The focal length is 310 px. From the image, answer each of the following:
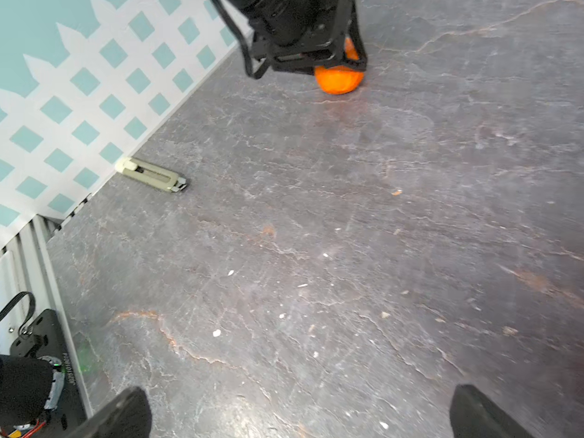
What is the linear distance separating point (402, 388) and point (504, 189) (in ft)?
0.590

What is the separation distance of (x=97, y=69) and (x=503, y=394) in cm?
63.7

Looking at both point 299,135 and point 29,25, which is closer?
point 299,135

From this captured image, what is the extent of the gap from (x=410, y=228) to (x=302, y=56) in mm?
187

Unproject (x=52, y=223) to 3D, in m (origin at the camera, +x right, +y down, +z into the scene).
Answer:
(-0.423, 0.009, 0.566)

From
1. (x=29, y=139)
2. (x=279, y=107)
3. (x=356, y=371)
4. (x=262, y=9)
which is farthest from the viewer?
(x=29, y=139)

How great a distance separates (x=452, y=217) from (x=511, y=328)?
9.5 cm

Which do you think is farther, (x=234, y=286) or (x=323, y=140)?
(x=323, y=140)

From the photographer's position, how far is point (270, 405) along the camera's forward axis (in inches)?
10.37

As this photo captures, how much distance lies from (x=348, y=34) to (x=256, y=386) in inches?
13.42

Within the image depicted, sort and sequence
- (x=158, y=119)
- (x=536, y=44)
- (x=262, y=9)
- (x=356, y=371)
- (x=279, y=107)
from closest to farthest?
(x=356, y=371) → (x=262, y=9) → (x=536, y=44) → (x=279, y=107) → (x=158, y=119)

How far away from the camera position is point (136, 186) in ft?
1.571

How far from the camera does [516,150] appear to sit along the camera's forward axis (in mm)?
278

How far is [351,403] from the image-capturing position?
24.1 centimetres

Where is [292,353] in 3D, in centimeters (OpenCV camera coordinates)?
(0.0, 11.3, 27.6)

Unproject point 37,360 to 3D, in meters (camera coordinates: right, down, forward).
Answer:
(-0.278, 0.146, 0.345)

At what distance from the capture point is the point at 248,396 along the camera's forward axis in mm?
275

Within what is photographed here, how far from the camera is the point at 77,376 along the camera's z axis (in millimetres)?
360

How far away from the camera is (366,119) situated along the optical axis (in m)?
0.362

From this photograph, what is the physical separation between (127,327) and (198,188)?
0.179 meters

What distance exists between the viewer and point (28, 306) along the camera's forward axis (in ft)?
1.449

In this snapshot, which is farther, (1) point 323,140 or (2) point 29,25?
(2) point 29,25

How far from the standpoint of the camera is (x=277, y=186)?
37.0 cm
